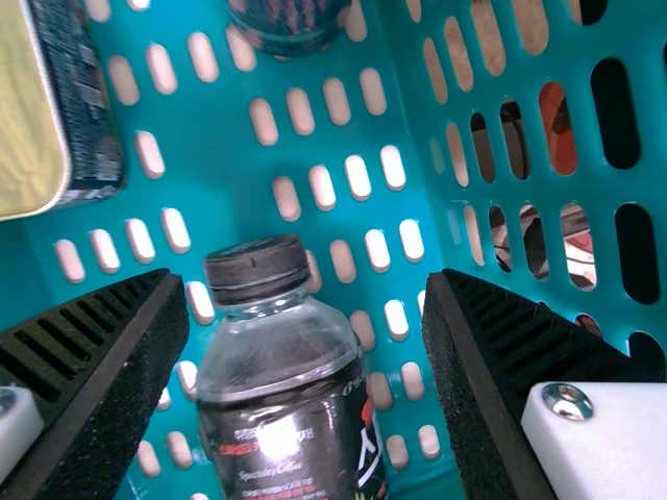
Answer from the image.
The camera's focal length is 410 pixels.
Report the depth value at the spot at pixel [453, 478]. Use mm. 219
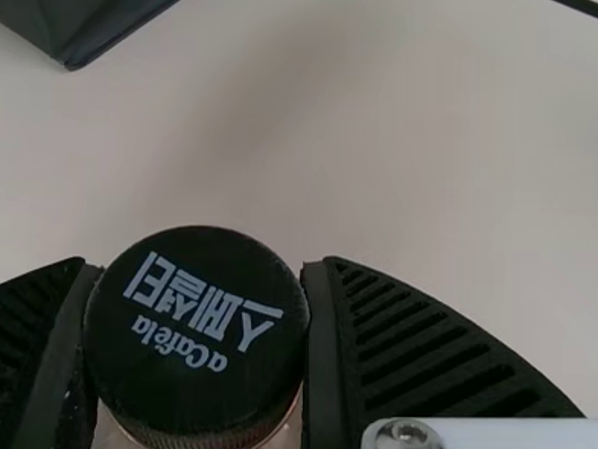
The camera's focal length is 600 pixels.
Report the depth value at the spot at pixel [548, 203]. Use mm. 356
